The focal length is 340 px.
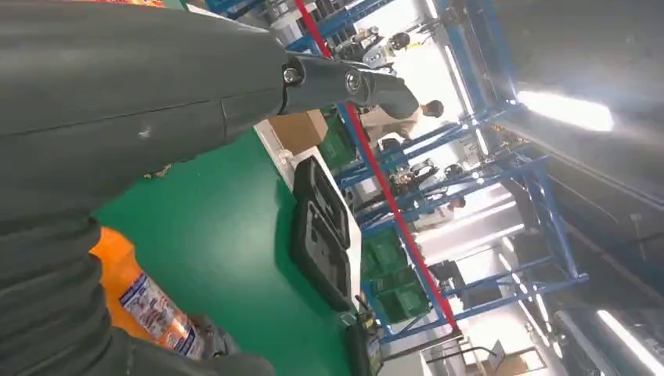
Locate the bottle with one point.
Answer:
(145, 305)

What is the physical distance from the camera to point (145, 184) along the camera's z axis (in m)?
0.43
